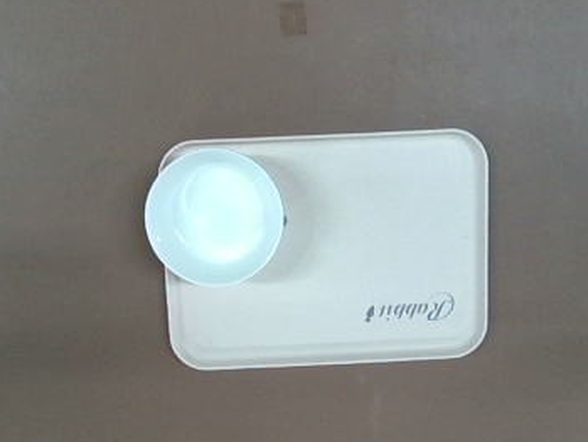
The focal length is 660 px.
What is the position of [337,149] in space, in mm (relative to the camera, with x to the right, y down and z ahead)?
(40, -66, 610)

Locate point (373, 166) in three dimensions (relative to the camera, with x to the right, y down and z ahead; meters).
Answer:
(0.073, -0.051, 0.614)

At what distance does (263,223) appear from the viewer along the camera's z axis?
0.590 metres

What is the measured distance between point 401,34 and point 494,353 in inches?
12.52

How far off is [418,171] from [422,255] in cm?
8.0

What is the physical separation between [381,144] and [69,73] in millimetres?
294

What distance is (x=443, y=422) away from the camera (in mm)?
651

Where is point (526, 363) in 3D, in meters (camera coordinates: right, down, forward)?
(0.229, 0.140, 0.647)

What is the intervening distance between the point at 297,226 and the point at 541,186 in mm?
234

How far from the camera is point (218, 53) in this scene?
595 mm

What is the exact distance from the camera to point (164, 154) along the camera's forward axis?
1.983ft

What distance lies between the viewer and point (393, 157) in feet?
2.012

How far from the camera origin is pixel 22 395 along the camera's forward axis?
0.628 m

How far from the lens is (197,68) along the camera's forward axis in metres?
0.596

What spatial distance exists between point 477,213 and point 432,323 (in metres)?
0.114

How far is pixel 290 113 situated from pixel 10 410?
1.305ft

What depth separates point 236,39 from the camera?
594 millimetres

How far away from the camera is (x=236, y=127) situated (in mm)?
604
